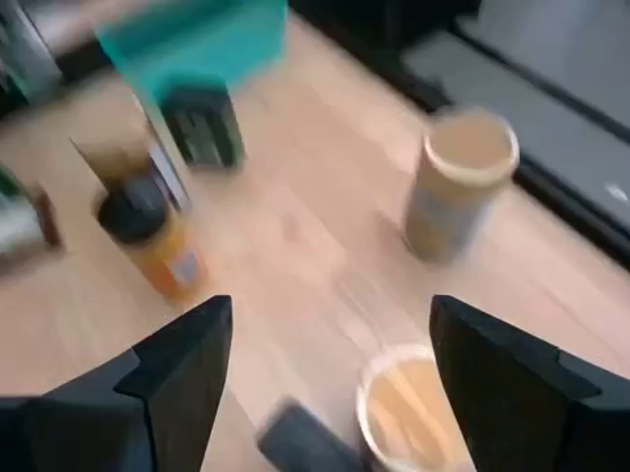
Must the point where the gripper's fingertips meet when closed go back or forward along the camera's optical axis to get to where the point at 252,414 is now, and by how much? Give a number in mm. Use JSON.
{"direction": "forward", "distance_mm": 189}

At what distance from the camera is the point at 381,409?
194 mm

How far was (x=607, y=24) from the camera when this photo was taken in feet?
5.805

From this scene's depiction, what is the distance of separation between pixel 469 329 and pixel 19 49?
22.65 inches

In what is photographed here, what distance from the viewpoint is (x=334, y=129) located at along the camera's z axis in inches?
17.03

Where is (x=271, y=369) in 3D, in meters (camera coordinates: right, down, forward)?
(-0.033, 0.099, 0.314)

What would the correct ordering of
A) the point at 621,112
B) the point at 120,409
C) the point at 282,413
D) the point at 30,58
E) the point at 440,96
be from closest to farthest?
the point at 120,409, the point at 282,413, the point at 440,96, the point at 30,58, the point at 621,112

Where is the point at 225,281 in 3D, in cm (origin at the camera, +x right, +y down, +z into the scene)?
(-7.6, 3.8, 35.3)

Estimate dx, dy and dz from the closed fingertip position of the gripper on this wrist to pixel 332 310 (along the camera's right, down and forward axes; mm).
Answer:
(9, 39, 226)

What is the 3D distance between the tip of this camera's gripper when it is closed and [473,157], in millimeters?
195

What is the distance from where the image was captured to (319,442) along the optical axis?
0.703ft

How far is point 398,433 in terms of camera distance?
7.44 inches

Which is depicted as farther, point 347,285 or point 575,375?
point 347,285

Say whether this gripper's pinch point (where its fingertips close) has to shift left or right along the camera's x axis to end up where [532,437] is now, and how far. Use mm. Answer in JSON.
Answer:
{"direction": "right", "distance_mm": 30}

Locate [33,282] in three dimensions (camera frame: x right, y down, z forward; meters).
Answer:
(-0.250, 0.041, 0.360)

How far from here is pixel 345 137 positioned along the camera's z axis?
16.79 inches

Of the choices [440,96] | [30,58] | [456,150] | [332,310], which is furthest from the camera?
[30,58]

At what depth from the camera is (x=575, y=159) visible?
1411 mm

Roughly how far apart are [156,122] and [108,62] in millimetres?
120

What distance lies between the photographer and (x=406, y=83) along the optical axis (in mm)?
443

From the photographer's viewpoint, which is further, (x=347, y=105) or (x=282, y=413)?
(x=347, y=105)

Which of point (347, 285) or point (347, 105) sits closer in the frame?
point (347, 285)

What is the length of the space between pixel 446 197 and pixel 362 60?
26.2 centimetres

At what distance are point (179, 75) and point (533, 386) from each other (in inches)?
17.33

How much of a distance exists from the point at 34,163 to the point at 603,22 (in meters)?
2.135

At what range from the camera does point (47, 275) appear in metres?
0.363

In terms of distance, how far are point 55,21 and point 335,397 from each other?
59.9cm
